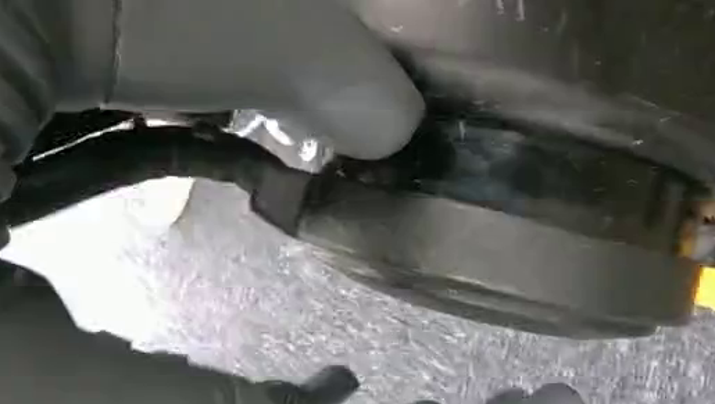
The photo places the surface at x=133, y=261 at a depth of 121 cm.
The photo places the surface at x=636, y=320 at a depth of 11 cm.
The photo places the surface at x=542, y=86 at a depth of 10 cm.
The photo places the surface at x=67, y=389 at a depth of 7 cm.
